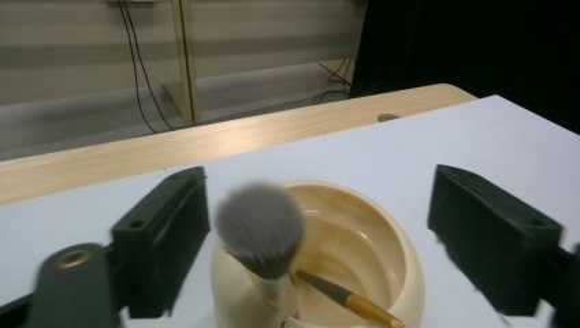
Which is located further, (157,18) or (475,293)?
(157,18)

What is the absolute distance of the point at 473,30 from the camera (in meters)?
1.077

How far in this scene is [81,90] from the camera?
1.153 meters

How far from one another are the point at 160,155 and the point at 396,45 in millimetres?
1308

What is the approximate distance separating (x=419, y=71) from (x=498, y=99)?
0.892m

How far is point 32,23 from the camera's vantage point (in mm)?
966

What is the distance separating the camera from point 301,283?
21.3cm

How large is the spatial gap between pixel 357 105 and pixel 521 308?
0.463 meters

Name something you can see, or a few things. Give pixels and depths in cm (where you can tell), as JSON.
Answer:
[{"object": "thin brush", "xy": [349, 299], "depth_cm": 12.3}, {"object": "cup", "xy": [383, 226], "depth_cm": 15.7}, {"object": "makeup brush", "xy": [261, 227]}]

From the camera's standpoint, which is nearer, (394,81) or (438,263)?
(438,263)

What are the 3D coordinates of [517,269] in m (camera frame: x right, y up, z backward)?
(0.050, -0.023, -0.065)

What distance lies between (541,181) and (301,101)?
159.5 centimetres

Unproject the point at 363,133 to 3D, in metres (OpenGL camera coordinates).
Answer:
(0.099, 0.042, -0.402)

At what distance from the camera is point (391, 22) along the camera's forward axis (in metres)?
1.275

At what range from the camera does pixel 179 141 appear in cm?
37.6

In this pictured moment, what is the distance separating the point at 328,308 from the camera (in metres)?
0.203

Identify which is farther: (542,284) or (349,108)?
(349,108)

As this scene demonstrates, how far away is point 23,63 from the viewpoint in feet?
3.315
